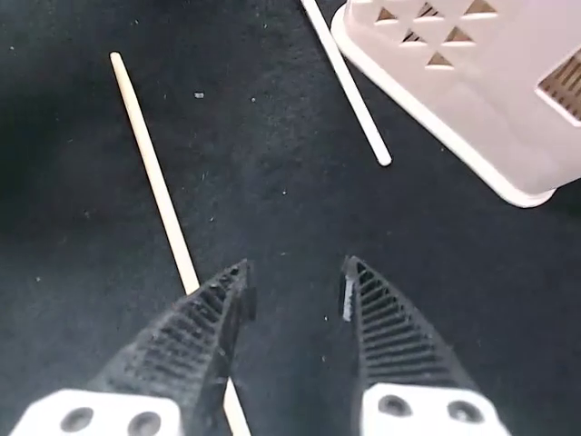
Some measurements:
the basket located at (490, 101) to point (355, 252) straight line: 3 inches
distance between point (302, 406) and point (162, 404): 4 inches
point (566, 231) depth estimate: 8 inches
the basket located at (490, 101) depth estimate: 7 inches
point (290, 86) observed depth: 8 inches
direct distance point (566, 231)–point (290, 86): 6 inches
